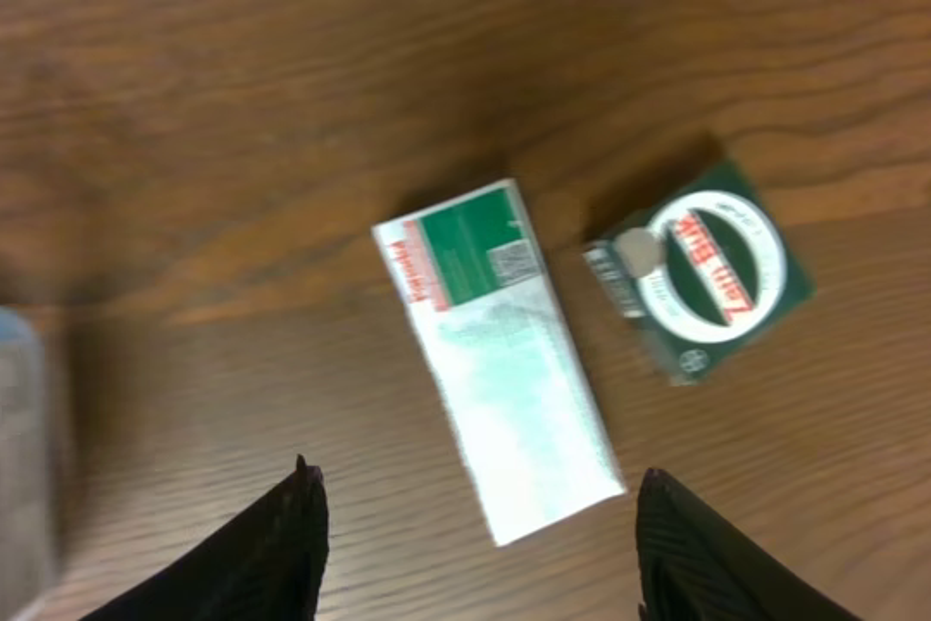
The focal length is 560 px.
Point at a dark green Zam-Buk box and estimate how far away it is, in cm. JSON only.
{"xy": [695, 266], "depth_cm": 20.4}
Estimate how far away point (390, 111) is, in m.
0.219
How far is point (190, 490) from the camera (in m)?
0.209
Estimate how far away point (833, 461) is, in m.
0.237
